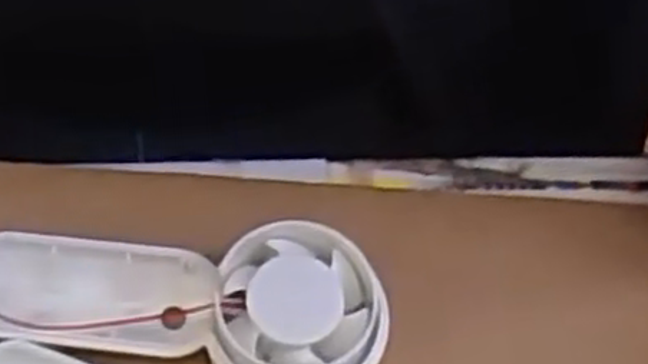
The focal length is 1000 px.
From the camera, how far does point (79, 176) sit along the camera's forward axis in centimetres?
30.9

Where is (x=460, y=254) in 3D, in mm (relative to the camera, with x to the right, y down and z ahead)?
(39, 20, 301)

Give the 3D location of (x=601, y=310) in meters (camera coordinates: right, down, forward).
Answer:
(0.076, 0.035, 0.297)

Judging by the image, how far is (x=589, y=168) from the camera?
32.2cm

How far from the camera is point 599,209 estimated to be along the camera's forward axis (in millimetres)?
313

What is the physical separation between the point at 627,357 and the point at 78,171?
0.167 metres

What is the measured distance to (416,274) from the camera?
29.6 cm

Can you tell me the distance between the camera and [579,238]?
0.308 metres

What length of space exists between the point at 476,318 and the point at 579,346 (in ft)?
0.092

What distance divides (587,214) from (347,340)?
95 mm

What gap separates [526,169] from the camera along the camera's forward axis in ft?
1.045

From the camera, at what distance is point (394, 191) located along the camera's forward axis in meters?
0.309

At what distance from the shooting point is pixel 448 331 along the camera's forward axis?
0.289 m

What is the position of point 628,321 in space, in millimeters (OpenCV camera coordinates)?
(83, 38, 296)

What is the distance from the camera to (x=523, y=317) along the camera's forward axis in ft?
0.962
